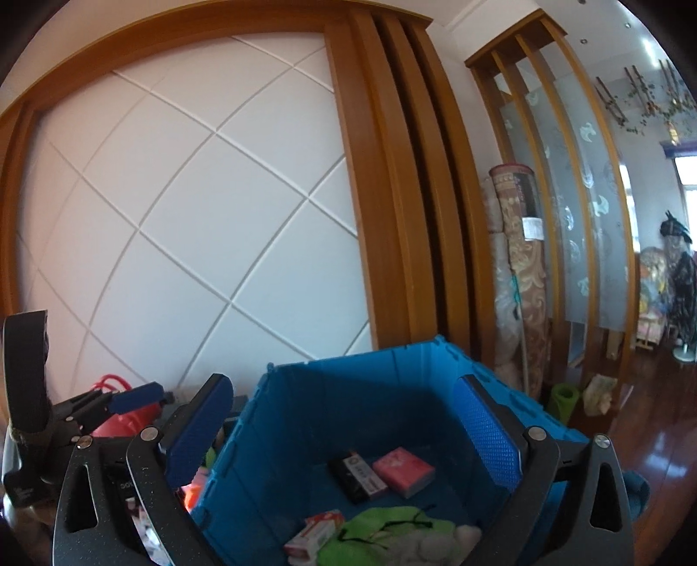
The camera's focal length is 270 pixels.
The z-distance from the camera to the spot at (407, 411) is 602 mm.
The distance from the spot at (506, 122) to the spot at (275, 202) is 1303 mm.
Straight-line distance, the spot at (407, 411) to the spot at (573, 271): 1048 mm.
The depth of the spot at (275, 202) is 810 mm.
Measured in 3D, the distance from the spot at (422, 178) to the spot at (285, 335) is 697 mm.
